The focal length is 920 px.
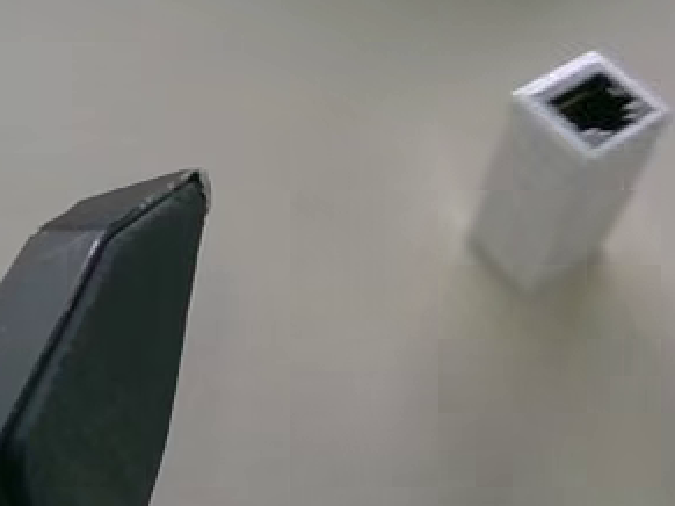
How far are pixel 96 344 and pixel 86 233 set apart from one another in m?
0.012

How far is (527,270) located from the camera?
0.148 meters

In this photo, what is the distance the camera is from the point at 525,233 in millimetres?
143

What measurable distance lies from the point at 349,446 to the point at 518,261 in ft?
0.134

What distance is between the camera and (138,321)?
8.3 cm

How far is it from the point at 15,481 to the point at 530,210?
9.3 cm

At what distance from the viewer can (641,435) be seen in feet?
0.454

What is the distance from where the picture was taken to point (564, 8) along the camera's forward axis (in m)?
0.200

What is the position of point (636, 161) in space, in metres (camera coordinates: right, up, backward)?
(0.047, 0.014, -0.138)

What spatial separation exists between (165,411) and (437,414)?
5.8 cm

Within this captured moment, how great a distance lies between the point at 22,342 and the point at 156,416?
2.1 centimetres

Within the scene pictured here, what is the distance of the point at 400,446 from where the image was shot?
5.34 inches

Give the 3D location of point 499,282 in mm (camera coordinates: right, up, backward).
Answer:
(27, -5, -154)

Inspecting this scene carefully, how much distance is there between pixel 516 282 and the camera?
15.3 cm

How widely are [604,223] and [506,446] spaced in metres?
0.040

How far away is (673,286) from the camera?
156 mm

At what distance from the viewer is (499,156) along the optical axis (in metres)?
0.140

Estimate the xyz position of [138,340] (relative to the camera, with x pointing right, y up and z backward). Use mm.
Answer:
(-17, -7, -83)
